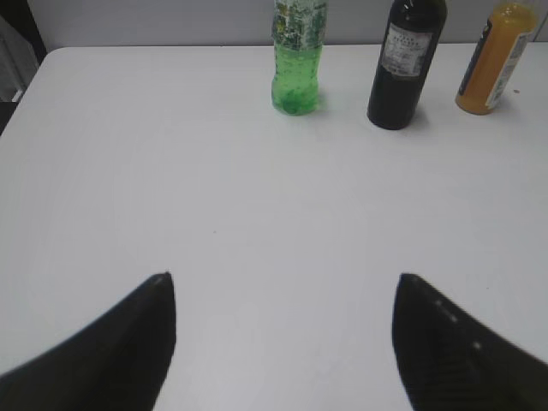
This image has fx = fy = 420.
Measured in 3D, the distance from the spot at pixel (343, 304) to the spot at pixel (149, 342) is twenty-six centimetres.
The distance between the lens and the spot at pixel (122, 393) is eight centimetres.
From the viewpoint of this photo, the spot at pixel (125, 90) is fifty-five centimetres away.
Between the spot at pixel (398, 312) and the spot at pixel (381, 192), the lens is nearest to the spot at pixel (398, 312).
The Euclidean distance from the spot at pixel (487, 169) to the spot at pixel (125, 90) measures forty-five centimetres.
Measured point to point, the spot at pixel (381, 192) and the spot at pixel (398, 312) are thirty-three centimetres apart.
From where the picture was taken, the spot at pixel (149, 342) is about ten centimetres away.
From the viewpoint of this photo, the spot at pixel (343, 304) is thirty-four centimetres away.
